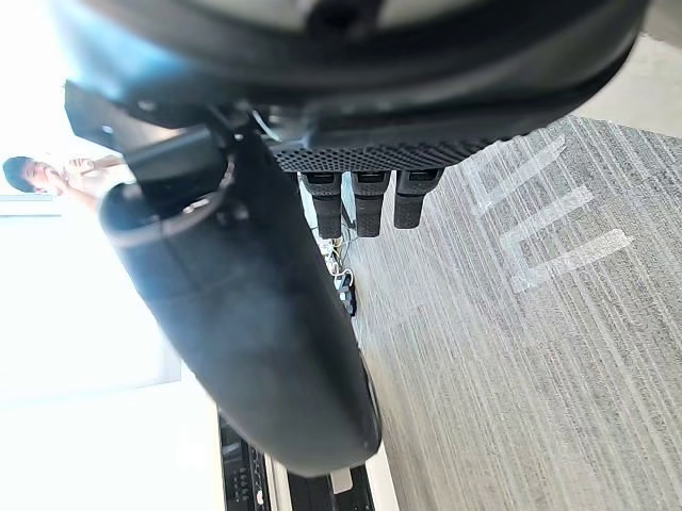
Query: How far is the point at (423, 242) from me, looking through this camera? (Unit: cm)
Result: 121.7
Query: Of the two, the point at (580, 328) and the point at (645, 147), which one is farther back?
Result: point at (580, 328)
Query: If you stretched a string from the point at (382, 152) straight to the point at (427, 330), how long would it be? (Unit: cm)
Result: 122.0
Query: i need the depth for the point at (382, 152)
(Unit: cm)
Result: 8.1
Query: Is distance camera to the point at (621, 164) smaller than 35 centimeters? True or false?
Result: False
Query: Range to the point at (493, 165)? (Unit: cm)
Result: 90.5
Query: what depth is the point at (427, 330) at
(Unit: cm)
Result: 122.8
